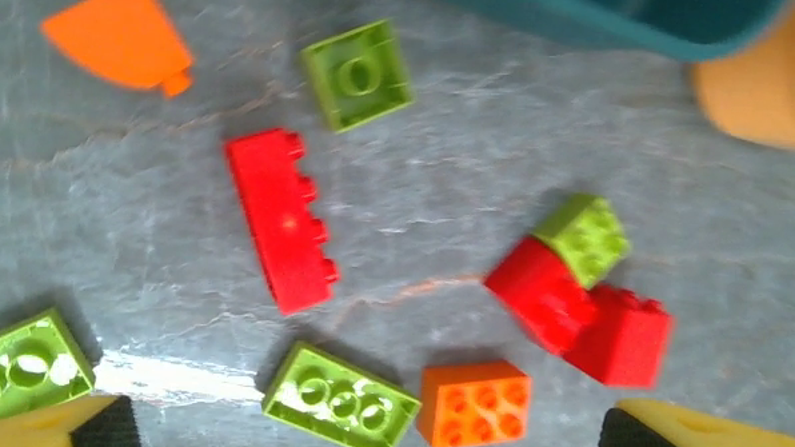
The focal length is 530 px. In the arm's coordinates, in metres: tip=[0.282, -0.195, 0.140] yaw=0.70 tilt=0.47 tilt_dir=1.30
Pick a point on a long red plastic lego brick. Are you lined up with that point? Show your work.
Long red plastic lego brick: pixel (282, 238)
Spot straight below the gripper: (252, 266)
Error right in the picture ≈ 0.007 m
Error up in the picture ≈ 0.015 m
Picture right, in the arm's axes = (cos(yaw), sin(yaw)) = (cos(0.70), sin(0.70)) = (0.765, 0.644)
Picture up, in the arm's axes = (-sin(yaw), cos(yaw)) = (-0.644, 0.765)
Move = error right × picture right + error up × picture up = 0.007 × (0.765, 0.644) + 0.015 × (-0.644, 0.765) = (-0.004, 0.016) m
New position = tip + move = (0.282, -0.195) + (-0.004, 0.016) = (0.278, -0.179) m
Length of the move = √((-0.004)² + 0.016²) = 0.016 m
Lined up (within 0.02 m)? 0.016 < 0.02, so yes
